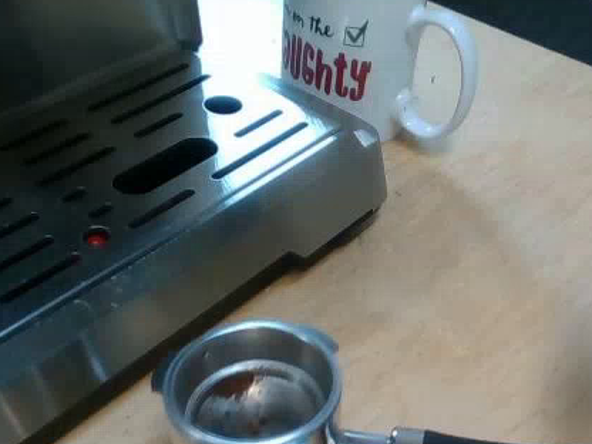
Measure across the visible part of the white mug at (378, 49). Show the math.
Real size ≈ 11.1 cm
Opposite edges: (283, 49), (476, 49)
Size in the image = 476 − 283 = 193 px
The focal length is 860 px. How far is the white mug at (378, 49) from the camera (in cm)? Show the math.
Depth = focal length × real size / size in the image = 860 × 11.1 / 193 = 49.5 cm
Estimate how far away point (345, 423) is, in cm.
36.4
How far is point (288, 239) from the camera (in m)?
0.398
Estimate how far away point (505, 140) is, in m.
0.550
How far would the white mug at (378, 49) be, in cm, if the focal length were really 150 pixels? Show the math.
Depth = focal length × real size / size in the image = 150 × 11.1 / 193 = 8.6 cm
